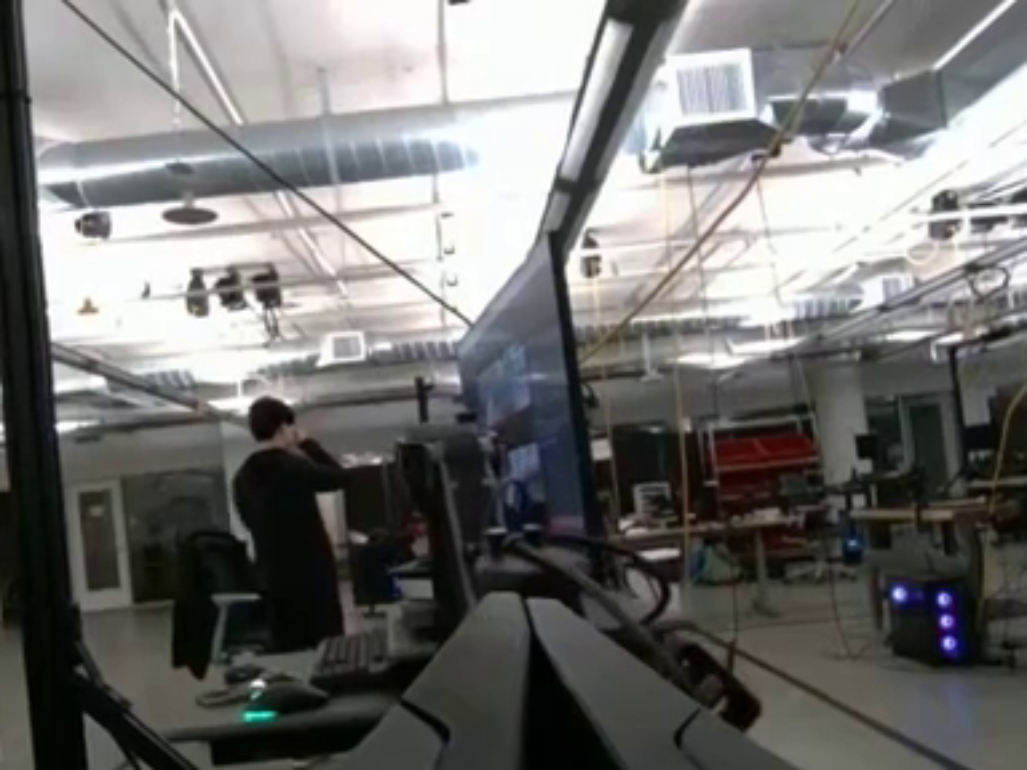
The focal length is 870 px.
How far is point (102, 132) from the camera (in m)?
3.73
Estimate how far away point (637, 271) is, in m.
5.21
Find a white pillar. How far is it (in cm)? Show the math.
Location: (833, 378)
Edges: (831, 364), (849, 478)
Size in pixels = √((849 - 831)² + (478 - 364)²) = 115 px
Actual size ≈ 71.6 cm
Distance = focal length · actual size / size in pixels = 870 · 71.6 / 115 = 541.7 cm
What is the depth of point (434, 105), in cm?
353.3
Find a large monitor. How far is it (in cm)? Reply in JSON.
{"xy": [517, 364], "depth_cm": 135.4}
